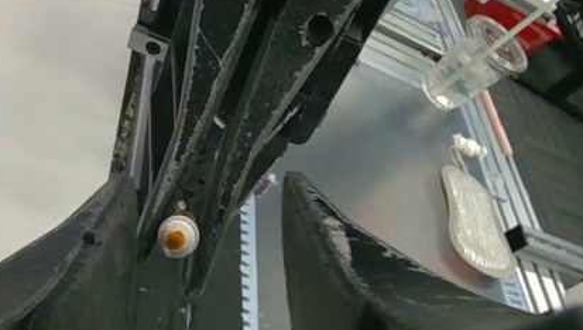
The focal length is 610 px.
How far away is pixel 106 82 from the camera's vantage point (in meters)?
0.574

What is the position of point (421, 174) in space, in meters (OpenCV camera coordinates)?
(0.161, 0.010, 0.802)

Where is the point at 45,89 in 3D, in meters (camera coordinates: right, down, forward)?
(-0.222, -0.068, 0.526)

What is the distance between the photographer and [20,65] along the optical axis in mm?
523

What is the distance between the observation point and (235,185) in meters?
0.170

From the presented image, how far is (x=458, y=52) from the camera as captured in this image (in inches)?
35.07

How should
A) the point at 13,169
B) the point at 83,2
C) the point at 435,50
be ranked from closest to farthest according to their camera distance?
the point at 13,169 < the point at 83,2 < the point at 435,50

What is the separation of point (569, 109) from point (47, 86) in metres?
3.213

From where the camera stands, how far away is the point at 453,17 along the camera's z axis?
1.149m

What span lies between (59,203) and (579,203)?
263.0 cm

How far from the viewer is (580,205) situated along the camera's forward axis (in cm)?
270.7

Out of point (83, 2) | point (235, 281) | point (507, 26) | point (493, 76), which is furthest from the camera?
point (507, 26)

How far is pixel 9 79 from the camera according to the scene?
19.94 inches

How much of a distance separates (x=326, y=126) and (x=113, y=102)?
0.275 metres

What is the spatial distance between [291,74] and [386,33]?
2.737ft

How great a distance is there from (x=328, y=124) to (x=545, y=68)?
298.1cm

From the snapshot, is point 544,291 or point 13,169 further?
point 544,291

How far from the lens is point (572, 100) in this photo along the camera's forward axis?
337.7cm

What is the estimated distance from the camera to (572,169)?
2.876 m

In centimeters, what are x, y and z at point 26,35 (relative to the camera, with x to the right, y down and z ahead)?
(-25.2, -12.2, 54.4)

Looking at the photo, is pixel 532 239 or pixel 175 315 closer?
pixel 175 315

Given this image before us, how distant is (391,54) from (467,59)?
0.115 meters

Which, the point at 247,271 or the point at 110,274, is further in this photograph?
the point at 247,271
